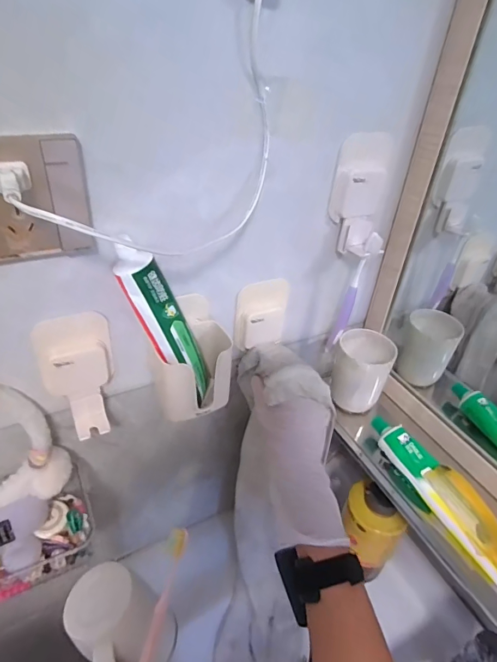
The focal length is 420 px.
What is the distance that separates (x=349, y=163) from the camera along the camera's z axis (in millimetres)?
441

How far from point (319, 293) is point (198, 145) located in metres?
0.25

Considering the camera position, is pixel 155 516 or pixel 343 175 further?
pixel 155 516

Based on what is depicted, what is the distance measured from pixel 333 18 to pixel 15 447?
513mm

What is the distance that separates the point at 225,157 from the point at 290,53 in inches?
3.87

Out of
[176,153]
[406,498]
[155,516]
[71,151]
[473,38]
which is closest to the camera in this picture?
[71,151]

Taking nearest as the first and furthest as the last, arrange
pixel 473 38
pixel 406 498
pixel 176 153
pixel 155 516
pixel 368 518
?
pixel 176 153, pixel 473 38, pixel 406 498, pixel 368 518, pixel 155 516

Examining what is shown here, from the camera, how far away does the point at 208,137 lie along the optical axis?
0.36 meters

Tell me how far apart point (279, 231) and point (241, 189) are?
6.9cm

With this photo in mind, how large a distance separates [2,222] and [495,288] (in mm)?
711

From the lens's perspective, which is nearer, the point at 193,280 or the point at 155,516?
the point at 193,280

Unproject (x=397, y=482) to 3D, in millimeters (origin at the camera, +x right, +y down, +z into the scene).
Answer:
(177, 180, 505)

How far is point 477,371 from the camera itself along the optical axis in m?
0.64

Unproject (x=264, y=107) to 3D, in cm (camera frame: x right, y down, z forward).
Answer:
(1.4, -19.4, 36.7)

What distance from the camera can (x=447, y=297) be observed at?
680 millimetres

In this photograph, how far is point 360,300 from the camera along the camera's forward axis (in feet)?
1.92

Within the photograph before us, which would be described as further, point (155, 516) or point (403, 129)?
point (155, 516)

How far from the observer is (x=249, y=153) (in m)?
0.39

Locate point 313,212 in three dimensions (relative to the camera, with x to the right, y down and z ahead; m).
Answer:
(0.070, -0.128, 0.458)

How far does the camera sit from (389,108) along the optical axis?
0.43 meters

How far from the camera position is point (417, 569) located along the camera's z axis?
0.66 m

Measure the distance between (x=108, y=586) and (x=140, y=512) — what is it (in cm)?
20.6

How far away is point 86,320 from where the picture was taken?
0.41 m
